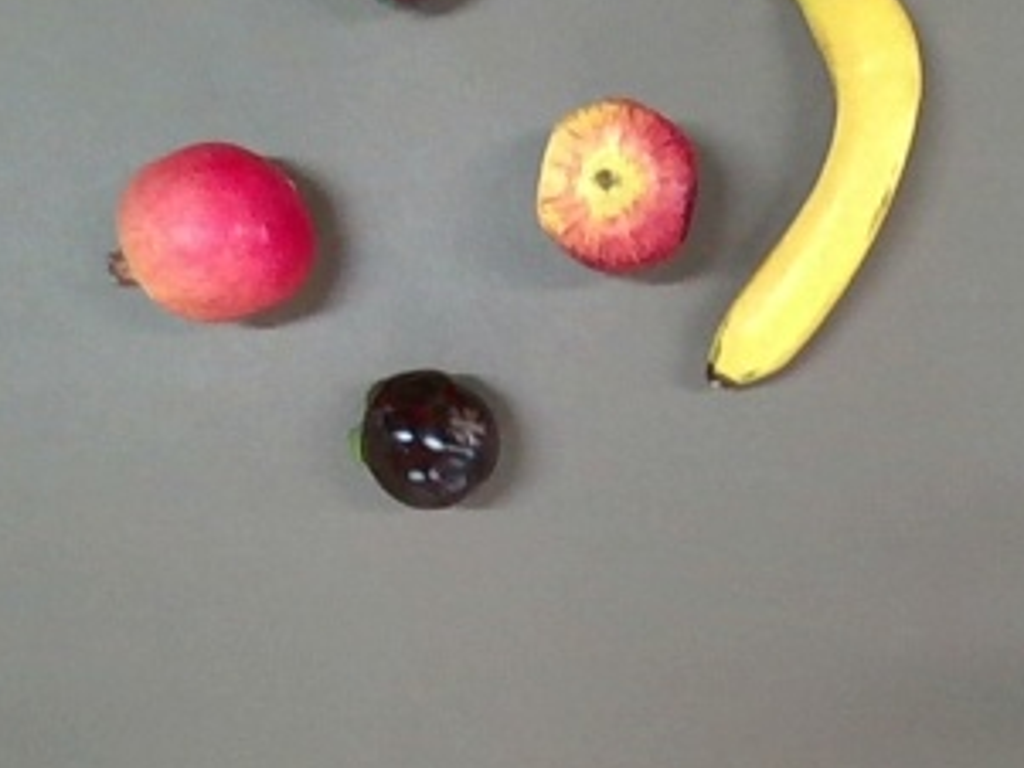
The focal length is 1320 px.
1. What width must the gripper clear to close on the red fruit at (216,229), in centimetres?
That'd be about 7.9 cm.
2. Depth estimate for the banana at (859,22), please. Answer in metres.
I'd estimate 0.544 m.
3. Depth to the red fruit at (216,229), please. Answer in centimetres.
Around 54.2 cm.
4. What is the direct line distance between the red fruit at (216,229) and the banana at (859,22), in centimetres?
I get 27.9 cm.
